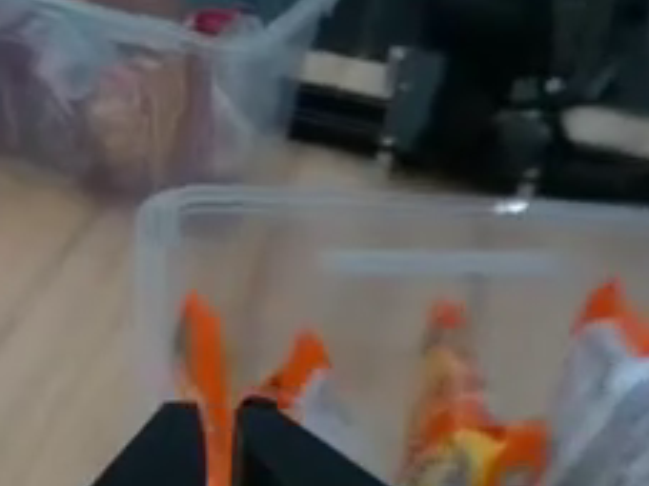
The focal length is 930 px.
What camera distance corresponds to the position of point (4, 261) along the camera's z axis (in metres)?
0.578

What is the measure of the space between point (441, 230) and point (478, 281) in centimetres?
2.9

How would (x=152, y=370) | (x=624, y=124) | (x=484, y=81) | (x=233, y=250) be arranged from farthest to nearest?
(x=624, y=124) > (x=484, y=81) > (x=233, y=250) > (x=152, y=370)

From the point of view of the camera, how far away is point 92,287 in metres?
0.572

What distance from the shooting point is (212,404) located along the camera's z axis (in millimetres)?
344

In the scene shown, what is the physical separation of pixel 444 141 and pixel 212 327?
1.396 feet

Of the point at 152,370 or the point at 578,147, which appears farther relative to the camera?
the point at 578,147

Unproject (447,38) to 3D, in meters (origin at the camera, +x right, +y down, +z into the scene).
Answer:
(0.087, -0.151, 0.728)

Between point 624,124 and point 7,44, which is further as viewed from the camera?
point 624,124

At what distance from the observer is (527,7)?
2.275 feet

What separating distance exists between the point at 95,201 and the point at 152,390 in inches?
14.77

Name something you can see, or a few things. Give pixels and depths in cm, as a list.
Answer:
- orange bin [570,387]: 42.8 cm
- red bin [127,41]: 54.9 cm

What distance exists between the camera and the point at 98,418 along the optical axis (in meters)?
0.478

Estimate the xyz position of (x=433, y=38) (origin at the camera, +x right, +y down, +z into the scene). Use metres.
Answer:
(0.078, -0.154, 0.739)

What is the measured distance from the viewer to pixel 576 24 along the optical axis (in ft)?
9.946

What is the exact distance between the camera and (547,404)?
1.427ft

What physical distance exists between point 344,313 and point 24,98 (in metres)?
0.318

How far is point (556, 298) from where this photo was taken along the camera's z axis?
16.82 inches
